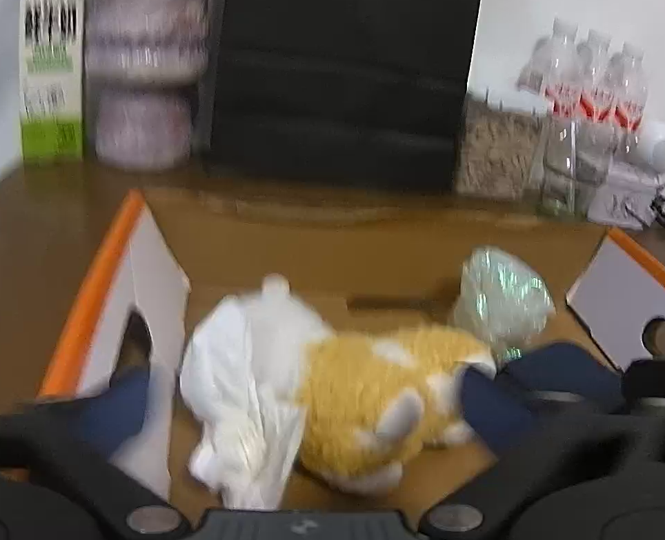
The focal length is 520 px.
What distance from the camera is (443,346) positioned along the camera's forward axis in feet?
0.74

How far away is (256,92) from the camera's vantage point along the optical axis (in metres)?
0.48

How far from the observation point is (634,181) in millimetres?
555

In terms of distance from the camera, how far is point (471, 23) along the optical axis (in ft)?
1.51

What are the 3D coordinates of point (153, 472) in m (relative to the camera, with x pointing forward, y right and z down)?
(0.179, -0.068, 0.079)

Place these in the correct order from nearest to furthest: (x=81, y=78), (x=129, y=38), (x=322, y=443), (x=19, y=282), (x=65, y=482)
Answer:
1. (x=65, y=482)
2. (x=322, y=443)
3. (x=19, y=282)
4. (x=129, y=38)
5. (x=81, y=78)

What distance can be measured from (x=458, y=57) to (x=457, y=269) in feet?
0.86

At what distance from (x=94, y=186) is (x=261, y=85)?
19.2 cm

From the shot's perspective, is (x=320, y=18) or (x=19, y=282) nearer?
(x=19, y=282)

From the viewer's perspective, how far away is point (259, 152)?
1.674ft

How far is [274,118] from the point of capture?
19.59 inches

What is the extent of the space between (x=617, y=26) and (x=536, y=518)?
2.425 feet

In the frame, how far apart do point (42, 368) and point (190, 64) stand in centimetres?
34.7

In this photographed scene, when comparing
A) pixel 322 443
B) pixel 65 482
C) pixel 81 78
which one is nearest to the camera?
pixel 65 482

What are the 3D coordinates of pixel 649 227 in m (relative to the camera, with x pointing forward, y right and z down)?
(0.589, 0.422, -0.051)

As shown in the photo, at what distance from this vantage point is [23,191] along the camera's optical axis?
425mm

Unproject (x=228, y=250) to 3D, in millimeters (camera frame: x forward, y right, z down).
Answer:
(307, -63, -12)

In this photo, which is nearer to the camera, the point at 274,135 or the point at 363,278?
the point at 363,278

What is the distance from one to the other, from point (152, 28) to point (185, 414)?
37.4 centimetres

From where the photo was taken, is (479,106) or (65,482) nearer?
(65,482)

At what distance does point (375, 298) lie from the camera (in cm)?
33.9

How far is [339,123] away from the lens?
0.51 m

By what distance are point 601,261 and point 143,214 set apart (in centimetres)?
31.5
